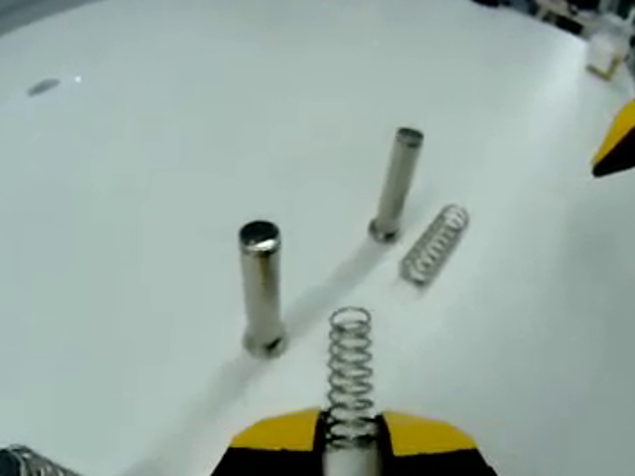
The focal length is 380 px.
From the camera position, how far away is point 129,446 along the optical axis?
105mm

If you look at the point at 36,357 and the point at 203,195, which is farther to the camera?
the point at 203,195

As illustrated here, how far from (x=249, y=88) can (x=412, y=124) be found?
0.137 metres

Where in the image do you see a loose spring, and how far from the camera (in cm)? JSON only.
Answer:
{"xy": [433, 244], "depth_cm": 17.5}

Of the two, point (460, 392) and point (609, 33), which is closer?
point (460, 392)

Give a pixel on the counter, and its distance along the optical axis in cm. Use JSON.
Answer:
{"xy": [88, 154], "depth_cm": 21.9}

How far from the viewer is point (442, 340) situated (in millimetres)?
146

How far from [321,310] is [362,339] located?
0.021m

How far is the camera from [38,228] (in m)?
0.169

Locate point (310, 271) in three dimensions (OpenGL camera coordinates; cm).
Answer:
(-0.3, -1.5, -16.8)

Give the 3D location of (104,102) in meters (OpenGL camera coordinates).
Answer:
(-0.183, 0.113, -0.273)

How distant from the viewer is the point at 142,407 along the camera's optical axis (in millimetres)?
116

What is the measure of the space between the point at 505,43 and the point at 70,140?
2.311 ft

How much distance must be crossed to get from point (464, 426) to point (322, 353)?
61 millimetres

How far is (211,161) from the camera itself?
0.723ft

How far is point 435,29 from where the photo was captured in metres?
0.565

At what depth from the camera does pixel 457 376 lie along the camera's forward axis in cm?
13.5

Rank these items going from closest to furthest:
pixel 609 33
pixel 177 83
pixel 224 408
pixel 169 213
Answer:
pixel 224 408 < pixel 169 213 < pixel 177 83 < pixel 609 33

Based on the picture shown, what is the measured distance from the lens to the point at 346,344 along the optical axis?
0.467ft
